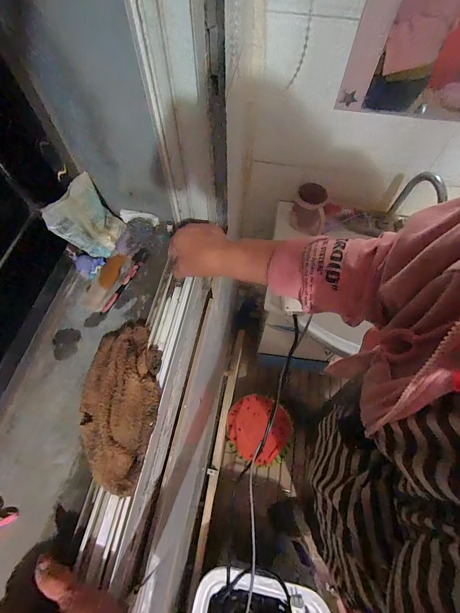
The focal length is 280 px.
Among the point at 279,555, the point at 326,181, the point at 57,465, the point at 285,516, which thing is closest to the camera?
the point at 57,465

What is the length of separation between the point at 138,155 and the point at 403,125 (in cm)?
58.2

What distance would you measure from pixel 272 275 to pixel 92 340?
0.33 m

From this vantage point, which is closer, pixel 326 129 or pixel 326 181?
pixel 326 129

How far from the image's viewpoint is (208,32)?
32.4cm

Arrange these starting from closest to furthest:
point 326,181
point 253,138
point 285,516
point 253,138, point 326,181, point 285,516

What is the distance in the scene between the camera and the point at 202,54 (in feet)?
1.10

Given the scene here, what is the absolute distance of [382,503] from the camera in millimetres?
282

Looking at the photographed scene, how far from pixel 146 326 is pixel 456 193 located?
0.83 m

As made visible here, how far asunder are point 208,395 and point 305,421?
0.40 m

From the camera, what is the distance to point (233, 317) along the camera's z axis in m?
1.15

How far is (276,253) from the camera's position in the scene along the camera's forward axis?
39.3cm

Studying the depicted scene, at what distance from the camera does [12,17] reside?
1.135 ft

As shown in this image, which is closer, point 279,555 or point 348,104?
point 348,104

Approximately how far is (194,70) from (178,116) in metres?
0.06

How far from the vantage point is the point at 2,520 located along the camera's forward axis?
1.217 ft

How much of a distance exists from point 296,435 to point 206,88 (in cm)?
110.9

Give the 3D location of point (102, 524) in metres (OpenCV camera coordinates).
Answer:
(-0.161, 0.276, 0.361)

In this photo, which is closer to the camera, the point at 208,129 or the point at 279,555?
the point at 208,129

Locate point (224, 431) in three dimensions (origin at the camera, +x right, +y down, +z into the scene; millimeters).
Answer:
(-21, 454, 1036)

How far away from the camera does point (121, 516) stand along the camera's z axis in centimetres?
37.0

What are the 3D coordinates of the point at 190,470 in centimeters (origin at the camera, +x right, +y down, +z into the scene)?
(-12.9, 53.7, 93.3)

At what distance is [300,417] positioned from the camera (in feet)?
3.73
